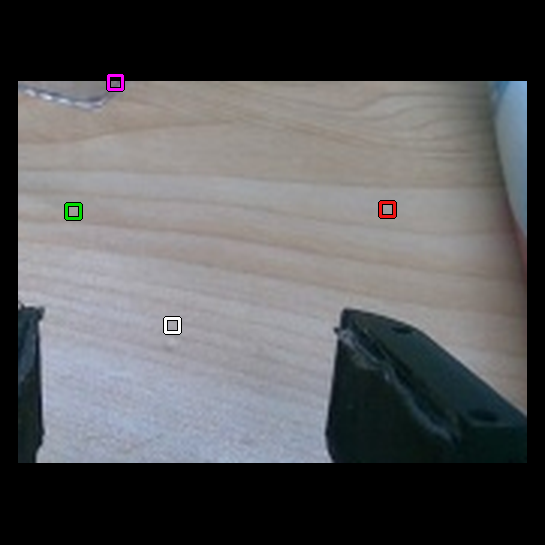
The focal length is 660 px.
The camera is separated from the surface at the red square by 0.176 m.
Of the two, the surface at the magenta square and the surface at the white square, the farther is the surface at the magenta square.
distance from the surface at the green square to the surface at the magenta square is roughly 0.050 m
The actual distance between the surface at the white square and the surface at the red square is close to 0.064 m.
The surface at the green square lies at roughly 0.167 m from the camera.
